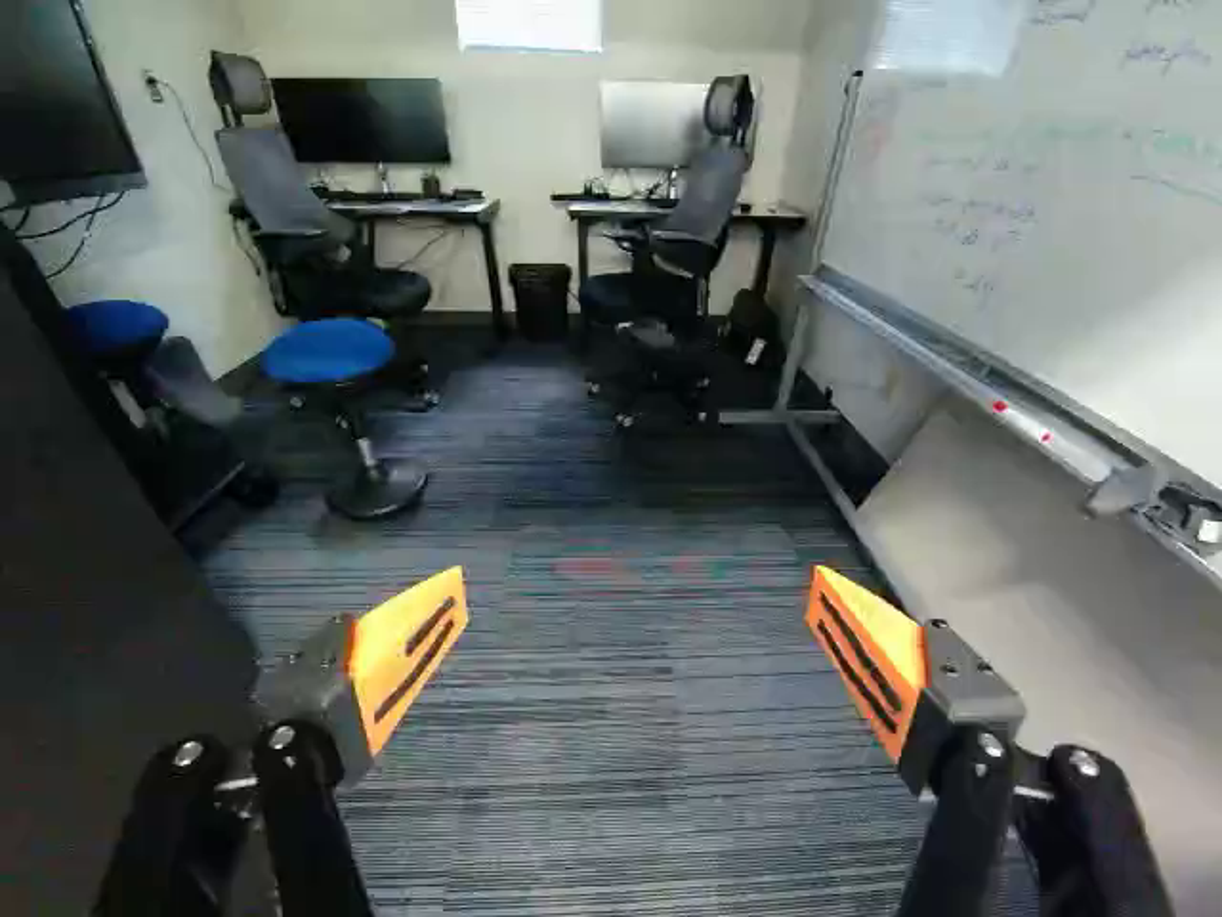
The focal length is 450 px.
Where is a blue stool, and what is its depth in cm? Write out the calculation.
Position in the image: (319, 362)
Edges: (310, 321), (403, 509)
Apparent span = sqrt((403 - 310)**2 + (509 - 321)**2) = 210 px
True span ~ 60.1 cm
Depth = focal length * true span / apparent span = 450 * 60.1 / 210 = 128.8 cm
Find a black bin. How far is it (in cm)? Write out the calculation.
Position in the image: (541, 285)
Edges: (516, 302), (566, 302)
Apparent span = 566 - 516 = 50 px
True span ~ 30.2 cm
Depth = focal length * true span / apparent span = 450 * 30.2 / 50 = 271.8 cm
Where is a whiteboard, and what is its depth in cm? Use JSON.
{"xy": [1033, 205], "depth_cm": 81.0}
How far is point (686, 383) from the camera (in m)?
2.396
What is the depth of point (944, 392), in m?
1.360
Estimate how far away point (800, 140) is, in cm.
241.6
